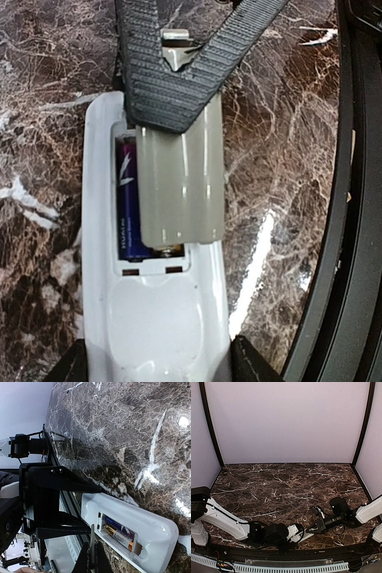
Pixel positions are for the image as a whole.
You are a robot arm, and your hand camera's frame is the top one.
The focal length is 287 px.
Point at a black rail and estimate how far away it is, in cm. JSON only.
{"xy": [370, 208], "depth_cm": 11.6}
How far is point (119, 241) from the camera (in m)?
0.093
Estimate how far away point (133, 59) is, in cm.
6.4
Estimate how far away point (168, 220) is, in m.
0.076
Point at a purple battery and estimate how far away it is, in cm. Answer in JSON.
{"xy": [129, 208], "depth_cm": 9.6}
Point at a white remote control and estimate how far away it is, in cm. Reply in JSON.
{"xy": [157, 333], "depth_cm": 8.1}
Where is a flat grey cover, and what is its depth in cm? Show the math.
Position in the image: (178, 187)
Opposite edges: (137, 173), (224, 169)
Span in pixels = √((224 - 137)² + (173 - 169)²) = 87 px
True span ≈ 2.3 cm
Depth = focal length · true span / span in pixels = 287 · 2.3 / 87 = 7.6 cm
